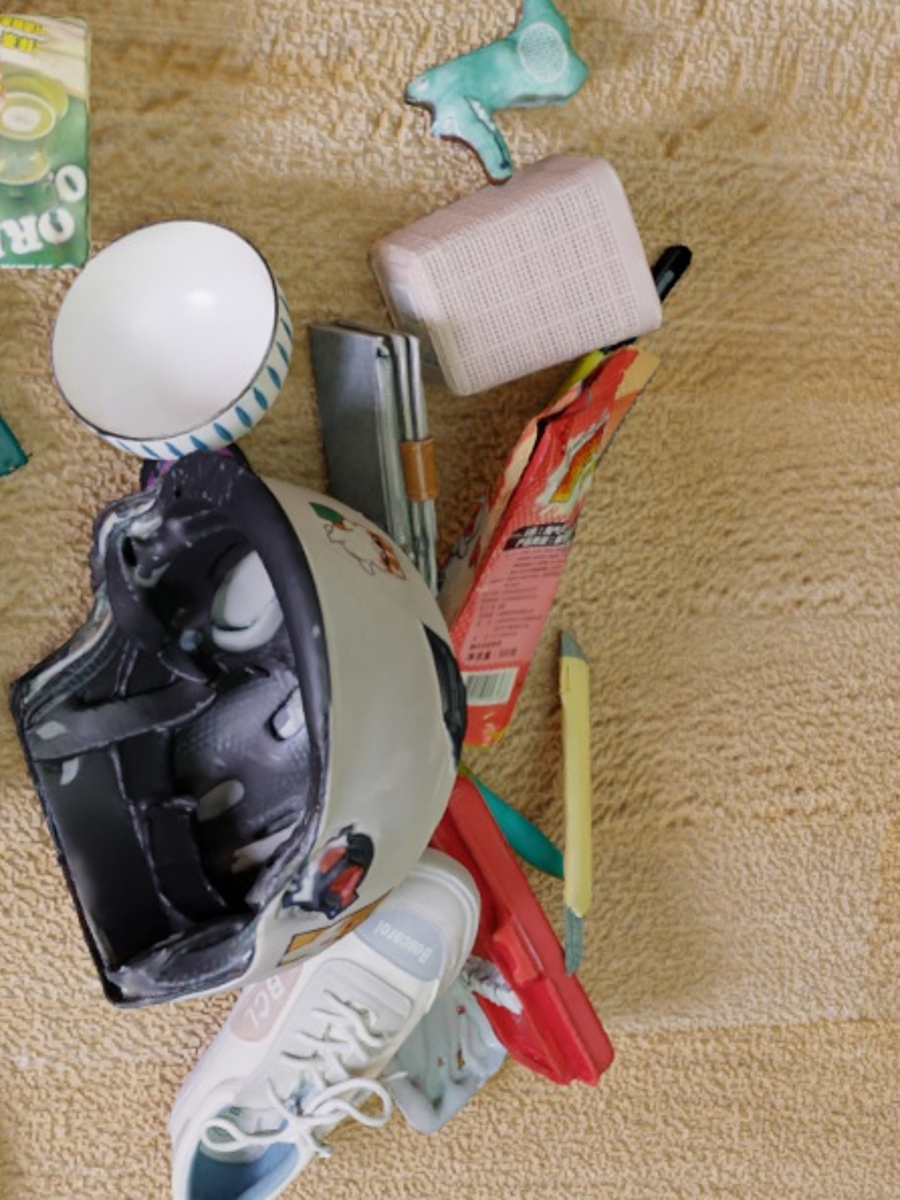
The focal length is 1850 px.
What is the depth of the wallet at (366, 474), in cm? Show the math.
Edge pixels: (399, 331), (435, 593)
True size ≈ 13.1 cm
Apparent size = √((435 - 399)² + (593 - 331)²) = 264 px
Distance = focal length · true size / apparent size = 1850 · 13.1 / 264 = 91.8 cm
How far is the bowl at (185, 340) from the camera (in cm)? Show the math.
Edge pixels: (171, 220), (171, 462)
True size ≈ 11.7 cm
Apparent size = 462 - 220 = 242 px
Distance = focal length · true size / apparent size = 1850 · 11.7 / 242 = 89.4 cm
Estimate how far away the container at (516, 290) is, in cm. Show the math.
Edge pixels: (392, 319), (637, 230)
True size ≈ 13.0 cm
Apparent size = √((637 - 392)² + (319 - 230)²) = 261 px
Distance = focal length · true size / apparent size = 1850 · 13.0 / 261 = 92.1 cm
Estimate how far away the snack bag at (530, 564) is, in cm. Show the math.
Edge pixels: (632, 345), (469, 745)
True size ≈ 21.5 cm
Apparent size = √((632 - 469)² + (745 - 345)²) = 432 px
Distance = focal length · true size / apparent size = 1850 · 21.5 / 432 = 92.1 cm
